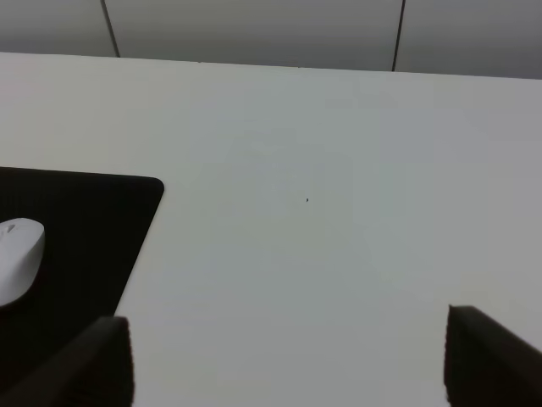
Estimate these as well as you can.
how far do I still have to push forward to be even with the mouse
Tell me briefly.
289 millimeters ahead.

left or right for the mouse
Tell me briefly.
Left.

